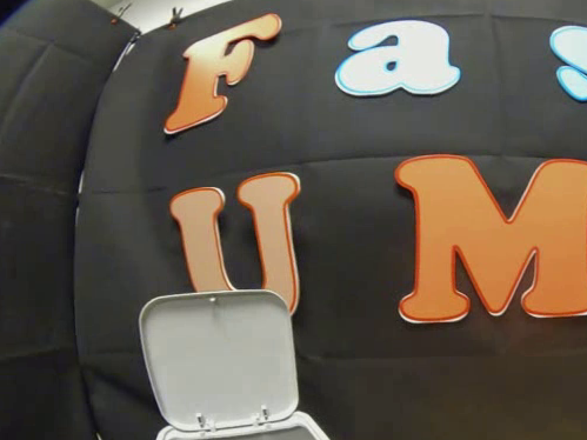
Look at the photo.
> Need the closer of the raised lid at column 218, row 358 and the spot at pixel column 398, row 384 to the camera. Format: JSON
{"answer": "raised lid at column 218, row 358"}
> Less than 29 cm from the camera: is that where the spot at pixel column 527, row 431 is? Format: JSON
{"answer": false}
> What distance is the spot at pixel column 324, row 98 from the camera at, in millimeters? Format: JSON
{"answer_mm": 765}
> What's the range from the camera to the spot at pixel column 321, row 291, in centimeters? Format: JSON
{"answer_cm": 70.9}
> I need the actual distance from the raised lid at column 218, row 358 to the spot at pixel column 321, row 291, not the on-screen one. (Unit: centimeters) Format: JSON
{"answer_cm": 27.8}
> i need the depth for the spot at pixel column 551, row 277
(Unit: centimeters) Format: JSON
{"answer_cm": 54.0}
